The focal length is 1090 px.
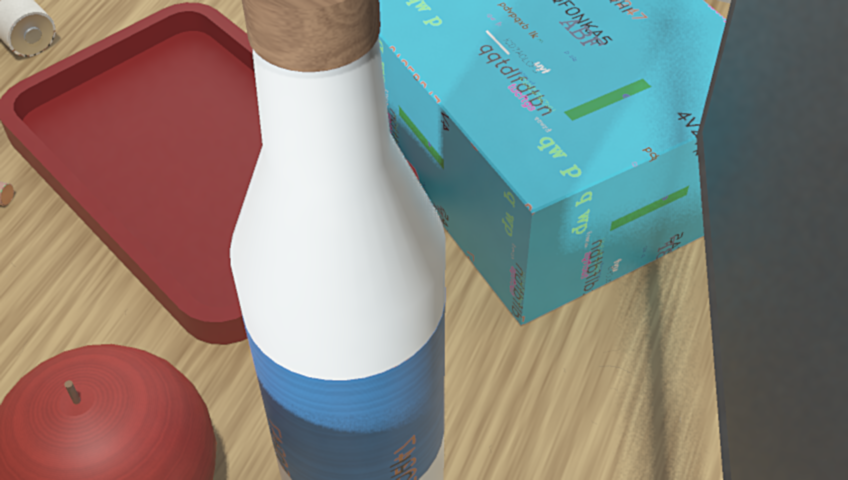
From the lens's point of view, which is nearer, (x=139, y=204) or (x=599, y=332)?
(x=599, y=332)

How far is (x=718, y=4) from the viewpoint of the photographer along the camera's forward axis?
0.59 m

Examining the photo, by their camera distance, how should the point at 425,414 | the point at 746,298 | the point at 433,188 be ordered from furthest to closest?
the point at 433,188 → the point at 425,414 → the point at 746,298

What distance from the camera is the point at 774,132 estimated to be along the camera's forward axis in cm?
25.0

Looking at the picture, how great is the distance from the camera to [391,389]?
1.022ft

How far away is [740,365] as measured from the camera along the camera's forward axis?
0.876 feet

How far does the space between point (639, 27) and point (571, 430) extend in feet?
0.57

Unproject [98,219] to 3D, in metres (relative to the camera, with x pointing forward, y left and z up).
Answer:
(0.472, 0.142, 0.009)

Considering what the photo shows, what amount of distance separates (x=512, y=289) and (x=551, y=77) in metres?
0.09

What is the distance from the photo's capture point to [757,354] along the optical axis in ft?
0.82

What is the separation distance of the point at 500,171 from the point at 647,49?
0.313 feet

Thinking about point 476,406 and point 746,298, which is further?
point 476,406

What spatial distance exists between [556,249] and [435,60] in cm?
9.5

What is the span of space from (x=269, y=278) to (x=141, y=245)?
19.8 cm

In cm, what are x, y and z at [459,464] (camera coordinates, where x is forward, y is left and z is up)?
(41.2, -1.3, -8.5)

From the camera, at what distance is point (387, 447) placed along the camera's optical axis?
335mm

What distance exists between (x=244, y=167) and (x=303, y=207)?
0.25 meters

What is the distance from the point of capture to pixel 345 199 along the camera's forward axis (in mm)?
265

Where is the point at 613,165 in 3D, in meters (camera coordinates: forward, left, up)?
(0.412, -0.072, 0.028)

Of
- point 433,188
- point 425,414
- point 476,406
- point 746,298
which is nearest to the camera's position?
point 746,298

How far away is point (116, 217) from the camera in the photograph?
49.0 cm

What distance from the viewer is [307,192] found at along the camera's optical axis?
263 millimetres
